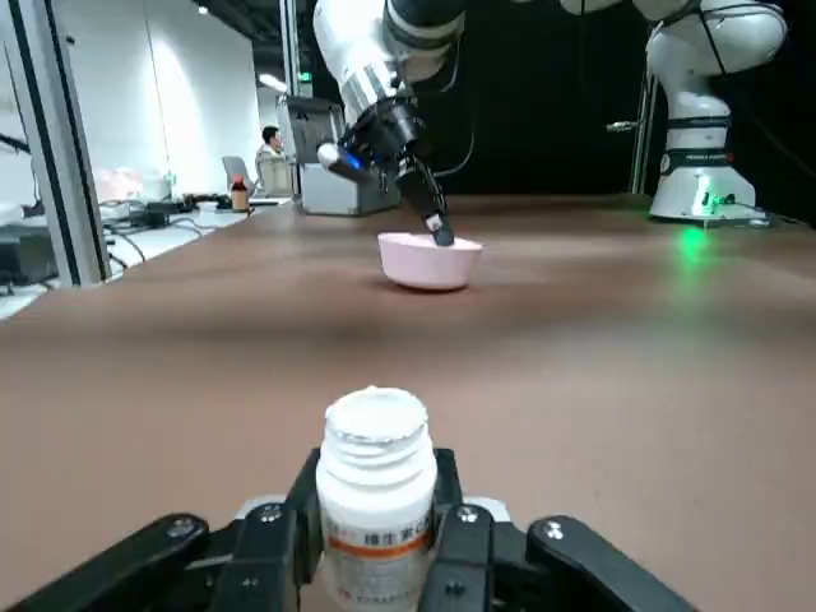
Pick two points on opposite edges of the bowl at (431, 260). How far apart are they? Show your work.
True size ≈ 10.1 cm
Edges: (382, 257), (473, 266)
Size in the image = √((473 − 382)² + (266 − 257)²) = 91 px
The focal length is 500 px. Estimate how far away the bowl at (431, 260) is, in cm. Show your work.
Distance = focal length × true size / size in the image = 500 × 10.1 / 91 = 55.5 cm
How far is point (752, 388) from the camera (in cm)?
32.5
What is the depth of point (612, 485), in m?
0.235
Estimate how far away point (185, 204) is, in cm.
138.3
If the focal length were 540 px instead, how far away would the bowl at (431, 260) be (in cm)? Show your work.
Distance = focal length × true size / size in the image = 540 × 10.1 / 91 = 59.9 cm
